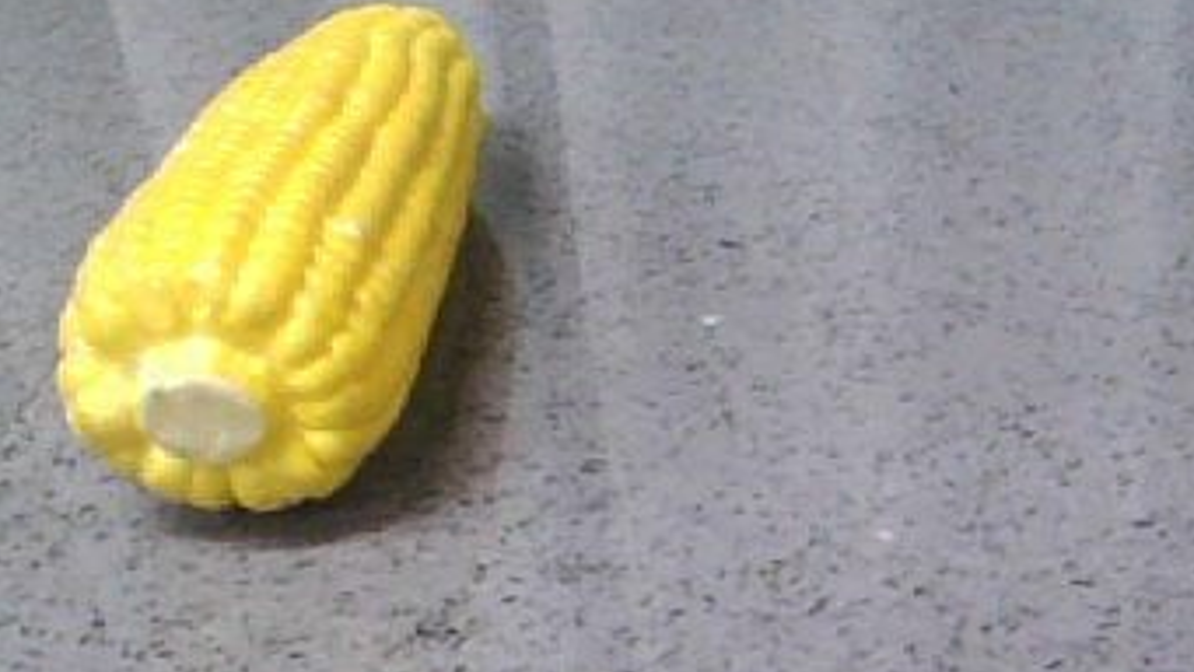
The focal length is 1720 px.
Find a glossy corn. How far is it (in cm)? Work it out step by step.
Position in the image: (257, 302)
Endpoints: (136, 191), (437, 306)
Apparent span = sqrt((437 - 136)^2 + (306 - 191)^2) = 322 px
True span: about 4.9 cm
Depth = focal length * true span / apparent span = 1720 * 4.9 / 322 = 26.2 cm
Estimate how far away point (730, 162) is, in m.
0.386
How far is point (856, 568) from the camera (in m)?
0.250
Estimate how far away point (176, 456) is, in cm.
25.1
